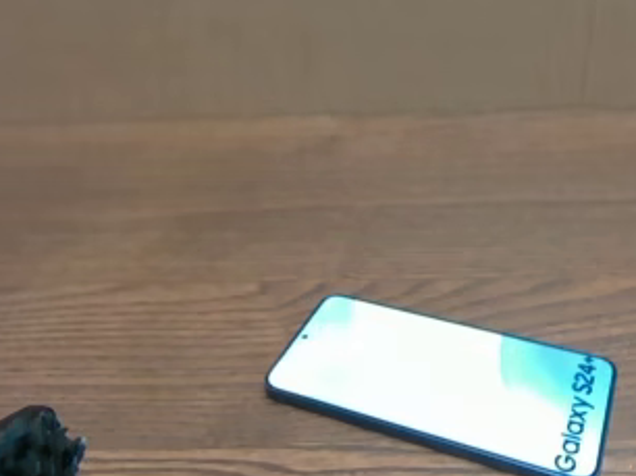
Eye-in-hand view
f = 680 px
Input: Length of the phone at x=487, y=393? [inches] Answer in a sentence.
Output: At its longest, the phone at x=487, y=393 measures roughly 6.2 inches.
